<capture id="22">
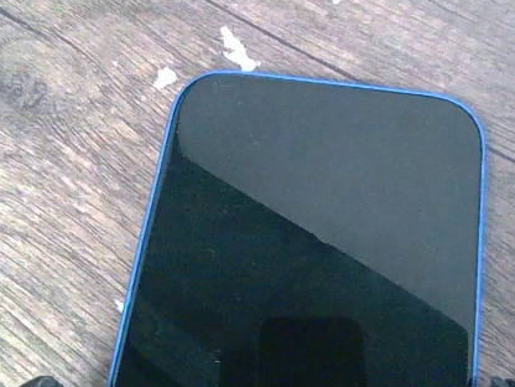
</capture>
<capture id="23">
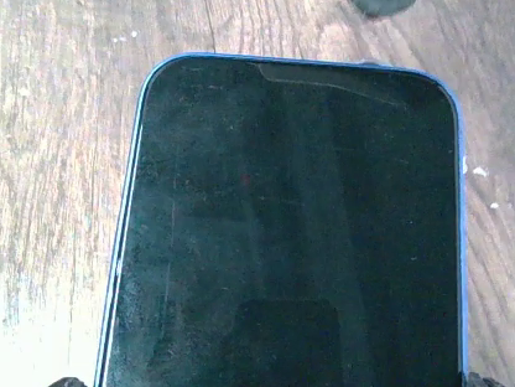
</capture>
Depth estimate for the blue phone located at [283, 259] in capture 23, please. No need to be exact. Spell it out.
Nine centimetres

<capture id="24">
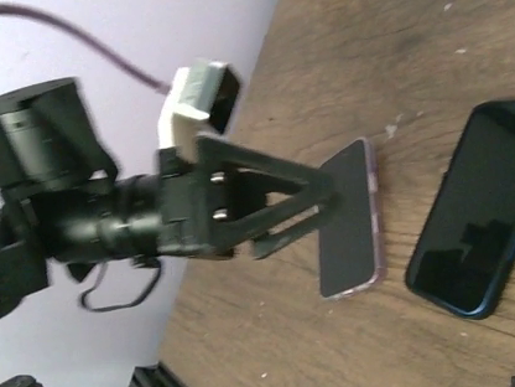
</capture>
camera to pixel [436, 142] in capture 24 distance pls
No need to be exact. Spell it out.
Forty centimetres

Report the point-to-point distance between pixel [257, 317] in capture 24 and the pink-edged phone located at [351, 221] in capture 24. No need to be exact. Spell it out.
Sixteen centimetres

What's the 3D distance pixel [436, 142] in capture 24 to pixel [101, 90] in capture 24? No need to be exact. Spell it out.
Fifty-one centimetres

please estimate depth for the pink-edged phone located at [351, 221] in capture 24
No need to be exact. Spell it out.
Forty-four centimetres

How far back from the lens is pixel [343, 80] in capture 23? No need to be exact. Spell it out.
Eleven centimetres

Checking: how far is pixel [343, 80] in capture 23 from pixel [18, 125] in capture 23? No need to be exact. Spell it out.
Twenty-four centimetres

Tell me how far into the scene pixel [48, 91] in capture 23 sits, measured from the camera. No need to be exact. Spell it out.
Thirty centimetres

